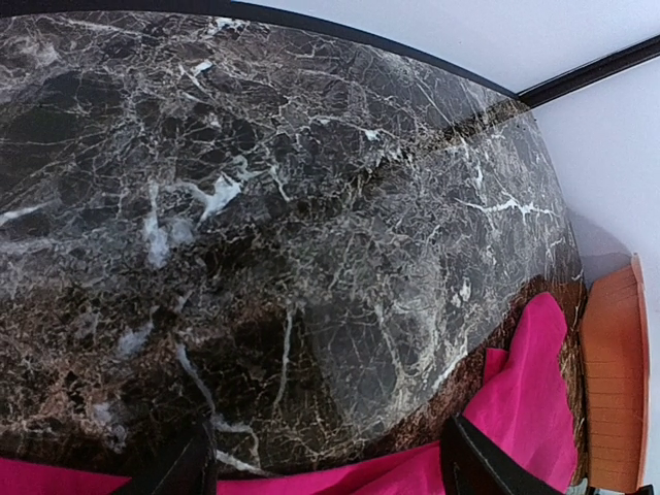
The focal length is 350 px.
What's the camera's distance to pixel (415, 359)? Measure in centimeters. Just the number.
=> 16
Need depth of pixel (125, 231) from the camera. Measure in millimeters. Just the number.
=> 95
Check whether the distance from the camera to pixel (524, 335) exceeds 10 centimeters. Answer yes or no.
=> yes
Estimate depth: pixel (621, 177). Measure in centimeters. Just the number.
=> 47
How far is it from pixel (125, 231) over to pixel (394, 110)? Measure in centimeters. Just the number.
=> 17
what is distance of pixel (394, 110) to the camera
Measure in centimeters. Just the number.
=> 20
